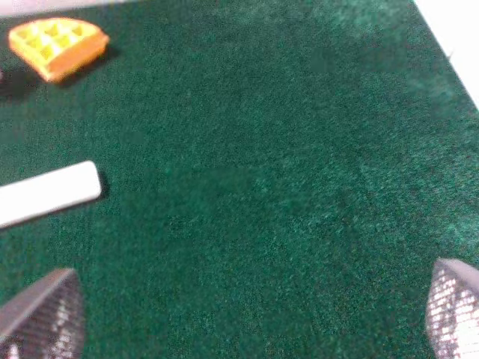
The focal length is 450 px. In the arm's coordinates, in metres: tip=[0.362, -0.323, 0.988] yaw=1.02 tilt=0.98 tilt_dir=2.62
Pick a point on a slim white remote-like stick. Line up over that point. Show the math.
Slim white remote-like stick: pixel (46, 194)
Spot straight below the gripper: below the image
Gap right in the image ≈ -0.203 m
Gap up in the image ≈ 0.196 m
Image right, in the arm's axes = (cos(yaw), sin(yaw)) = (cos(1.02), sin(1.02)) = (0.523, 0.852)
Image up, in the arm's axes = (-sin(yaw), cos(yaw)) = (-0.852, 0.523)
Move = gap right × image right + gap up × image up = -0.203 × (0.523, 0.852) + 0.196 × (-0.852, 0.523) = (-0.273, -0.070) m
Goal = tip + move = (0.362, -0.323) + (-0.273, -0.070) = (0.089, -0.393) m
Distance to move = √((-0.273)² + (-0.070)²) = 0.282 m
Lined up already (within 0.02 m)? 0.282 ≥ 0.02, so no
